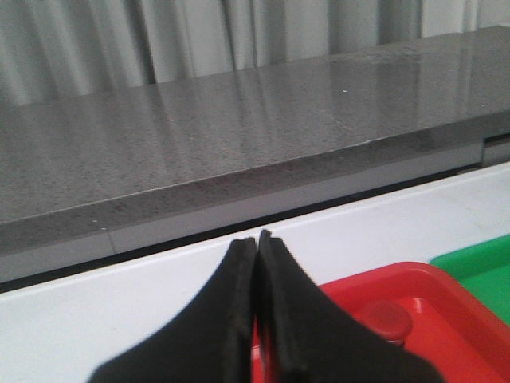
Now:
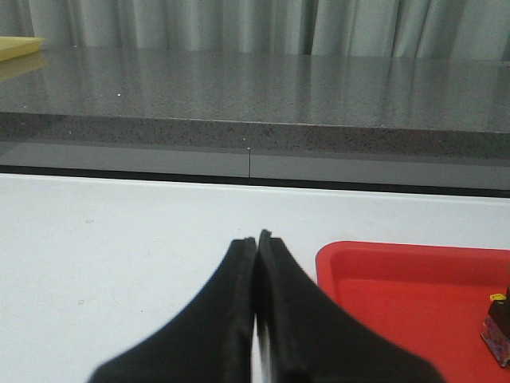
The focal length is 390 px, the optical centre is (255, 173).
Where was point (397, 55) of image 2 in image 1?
[239, 68]
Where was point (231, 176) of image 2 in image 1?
[94, 259]
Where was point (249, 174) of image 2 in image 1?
[113, 251]
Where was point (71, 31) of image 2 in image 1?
out of view
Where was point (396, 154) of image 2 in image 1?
[253, 192]
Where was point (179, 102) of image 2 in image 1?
[9, 194]
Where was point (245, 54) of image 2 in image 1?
[86, 97]
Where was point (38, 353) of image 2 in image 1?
out of view
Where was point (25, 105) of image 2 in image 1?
out of view
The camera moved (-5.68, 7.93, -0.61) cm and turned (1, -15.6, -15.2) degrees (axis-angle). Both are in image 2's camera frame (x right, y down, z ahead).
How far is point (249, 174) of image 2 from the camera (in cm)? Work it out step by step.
In image 1: (113, 251)
Lens distortion: small
Corrected for the turn = (113, 251) rotated by (-1, 15.6, 15.2) degrees = (209, 229)
Parallax in y = 229 - 174 = 55 px
Pixels from centre = 229 - 173 = 56 px
Depth = (focal length × move down - pixels from centre × move ahead) / parallax = (390 × 7.93 - 56 × (-0.61)) / 55 = (3092.7 - (-34.16)) / 55 = 3126.86 / 55 = 56.9 cm
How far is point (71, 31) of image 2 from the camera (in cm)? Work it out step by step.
In image 1: out of view, so can't triangulate
Estimated depth ≈ 108.5 cm
